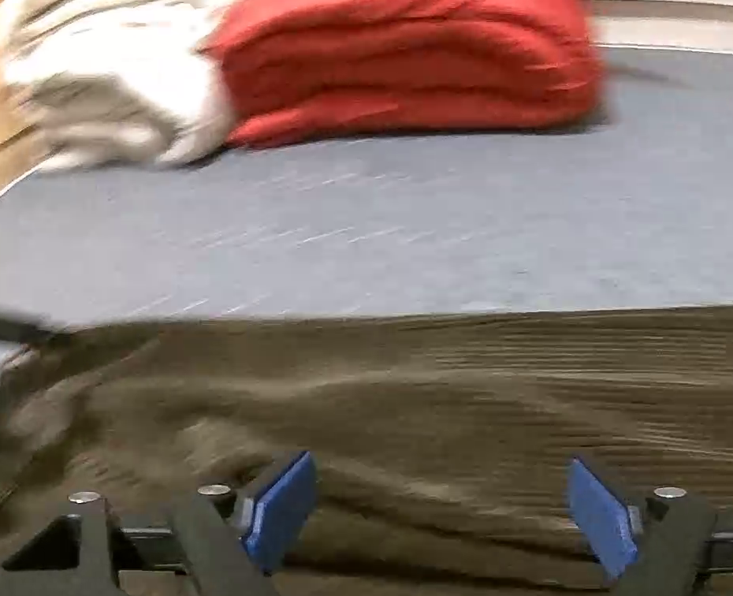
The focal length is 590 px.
depth of the spot at pixel (49, 416) Its depth is about 44.4 cm.
Where along the depth axis is the spot at pixel (290, 152), counting from the camera? Roughly 90.6 cm from the viewpoint.
From where this photo was taken, how far away is the grey-blue quilted bed located at (686, 190)? Approximately 57.6 cm.
How long would a straight line from the spot at pixel (351, 483) to the grey-blue quilted bed located at (686, 190) be? That's roughly 49.1 cm.
